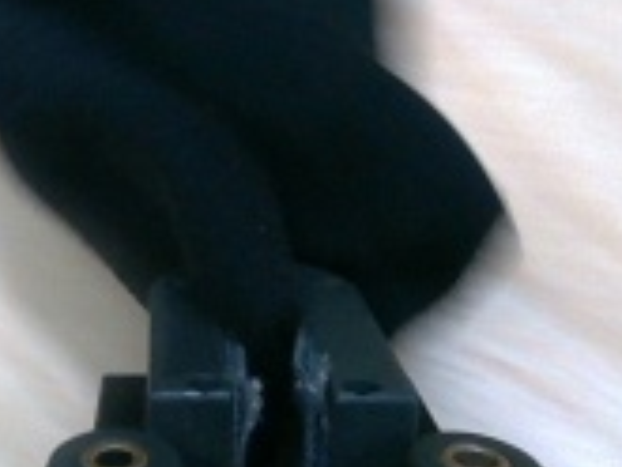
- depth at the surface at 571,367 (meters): 0.14
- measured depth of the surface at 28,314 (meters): 0.12
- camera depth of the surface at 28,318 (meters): 0.12
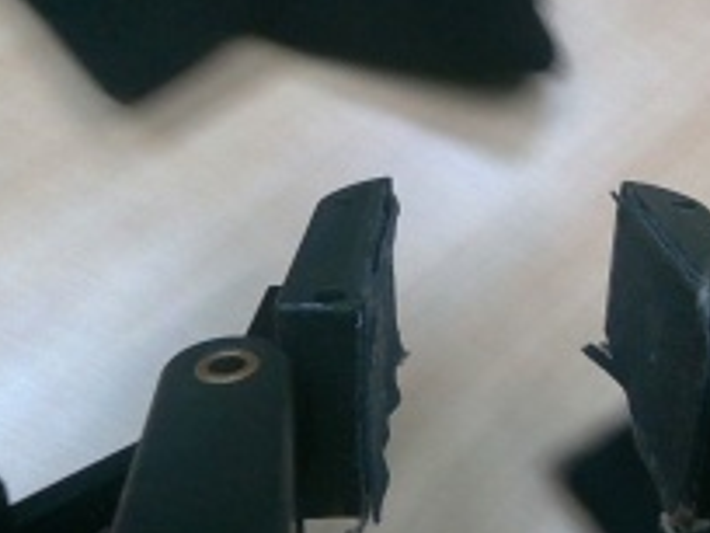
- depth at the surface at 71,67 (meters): 0.18
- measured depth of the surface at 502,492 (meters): 0.14
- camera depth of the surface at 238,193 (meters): 0.17
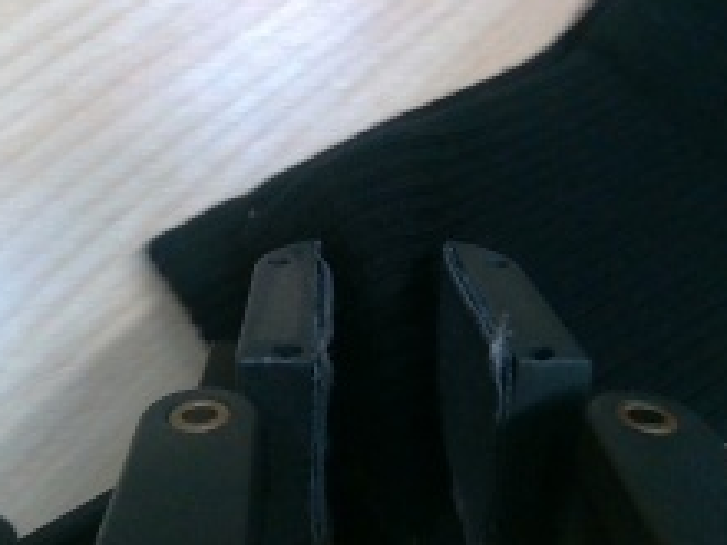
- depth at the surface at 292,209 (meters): 0.11
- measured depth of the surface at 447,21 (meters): 0.15
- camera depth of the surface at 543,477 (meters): 0.08
